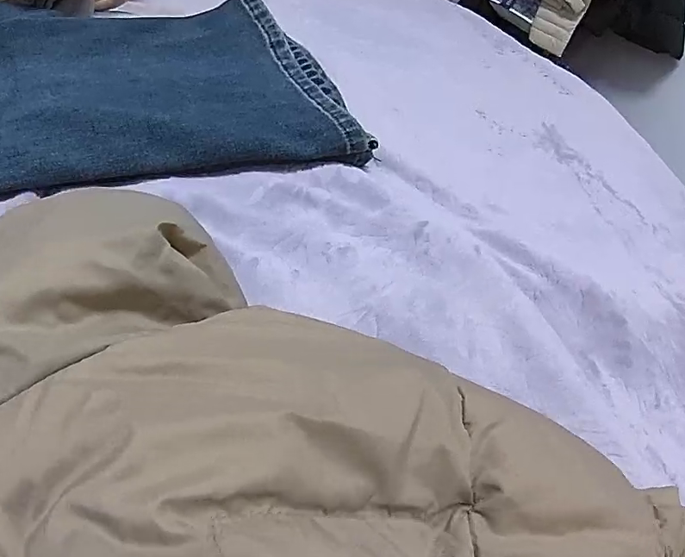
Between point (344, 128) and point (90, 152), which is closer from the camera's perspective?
point (90, 152)

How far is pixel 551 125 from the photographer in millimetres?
711

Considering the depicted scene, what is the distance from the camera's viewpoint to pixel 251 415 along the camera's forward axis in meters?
0.10

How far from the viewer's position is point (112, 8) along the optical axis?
55.3 cm

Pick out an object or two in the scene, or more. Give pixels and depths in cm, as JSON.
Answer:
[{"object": "lilac plush cover", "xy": [514, 243], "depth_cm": 39.7}, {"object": "beige puffer jacket", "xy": [213, 485], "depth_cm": 8.9}]

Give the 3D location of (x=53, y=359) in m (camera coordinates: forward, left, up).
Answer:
(0.104, 0.063, -0.016)

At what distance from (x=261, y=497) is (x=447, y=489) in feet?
0.14

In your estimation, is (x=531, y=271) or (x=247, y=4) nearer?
(x=531, y=271)

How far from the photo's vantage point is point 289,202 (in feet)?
1.12

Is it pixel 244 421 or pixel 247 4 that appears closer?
pixel 244 421

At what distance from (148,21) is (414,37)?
0.48 meters

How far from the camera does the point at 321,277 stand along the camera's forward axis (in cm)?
29.9

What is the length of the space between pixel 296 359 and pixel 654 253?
0.58 metres

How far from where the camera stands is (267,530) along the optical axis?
88 mm

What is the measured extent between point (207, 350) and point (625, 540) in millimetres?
109

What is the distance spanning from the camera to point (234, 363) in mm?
108

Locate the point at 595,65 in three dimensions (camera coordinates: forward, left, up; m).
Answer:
(1.685, -0.944, 0.817)

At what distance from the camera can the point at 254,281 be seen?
0.28m
